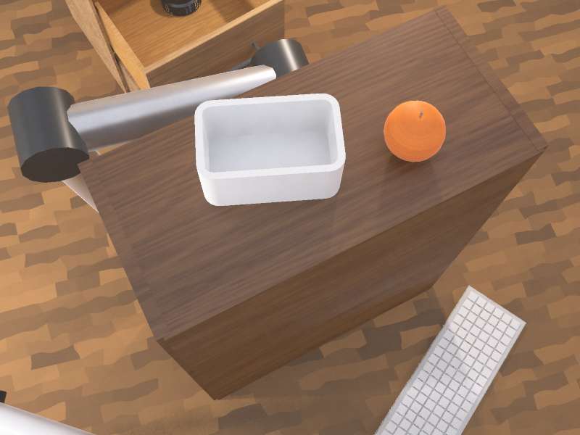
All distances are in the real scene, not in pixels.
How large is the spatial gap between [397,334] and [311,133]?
2.131 ft

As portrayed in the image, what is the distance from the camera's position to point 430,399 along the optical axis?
1.202 m

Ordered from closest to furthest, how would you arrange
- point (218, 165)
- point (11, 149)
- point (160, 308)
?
point (160, 308) → point (218, 165) → point (11, 149)

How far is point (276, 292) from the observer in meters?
0.702

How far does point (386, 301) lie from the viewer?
1156 mm

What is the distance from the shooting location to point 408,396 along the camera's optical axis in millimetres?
1207

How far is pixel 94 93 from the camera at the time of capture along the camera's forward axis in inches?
57.25

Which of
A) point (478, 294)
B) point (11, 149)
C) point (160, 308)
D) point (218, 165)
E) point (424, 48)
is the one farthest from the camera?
point (11, 149)

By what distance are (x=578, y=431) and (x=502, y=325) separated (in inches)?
9.20

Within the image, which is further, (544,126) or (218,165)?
(544,126)

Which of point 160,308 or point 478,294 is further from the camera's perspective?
point 478,294

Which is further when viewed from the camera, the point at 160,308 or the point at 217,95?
the point at 217,95

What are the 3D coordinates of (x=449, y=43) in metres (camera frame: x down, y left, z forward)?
(-0.213, -0.196, 0.786)

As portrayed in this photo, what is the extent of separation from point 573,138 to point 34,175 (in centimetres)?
114.0

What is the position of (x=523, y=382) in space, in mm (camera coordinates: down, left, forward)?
(317, -449, 1233)

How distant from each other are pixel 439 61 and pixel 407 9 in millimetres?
844

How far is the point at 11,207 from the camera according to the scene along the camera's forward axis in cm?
135.1

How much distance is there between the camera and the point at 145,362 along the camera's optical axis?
123.8cm

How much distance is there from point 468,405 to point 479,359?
8.9 cm

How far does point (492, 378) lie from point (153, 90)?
82.3 cm

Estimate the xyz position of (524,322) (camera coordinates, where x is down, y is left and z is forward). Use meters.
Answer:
(0.206, -0.461, 1.262)

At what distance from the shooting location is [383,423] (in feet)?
3.901

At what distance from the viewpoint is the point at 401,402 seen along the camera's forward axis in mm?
1203
